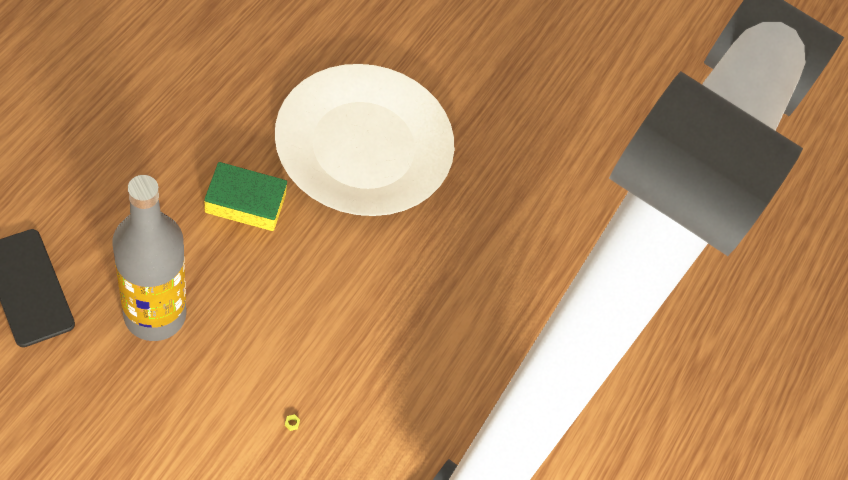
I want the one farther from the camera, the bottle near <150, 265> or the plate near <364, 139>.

the plate

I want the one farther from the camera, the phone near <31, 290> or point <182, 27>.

point <182, 27>

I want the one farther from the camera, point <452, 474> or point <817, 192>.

point <817, 192>

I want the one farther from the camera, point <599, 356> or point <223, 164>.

point <223, 164>

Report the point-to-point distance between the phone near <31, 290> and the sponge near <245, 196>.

approximately 0.3 m

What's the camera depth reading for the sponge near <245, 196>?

approximately 1.5 m

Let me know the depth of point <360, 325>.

approximately 1.5 m

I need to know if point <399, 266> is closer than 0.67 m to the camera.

no

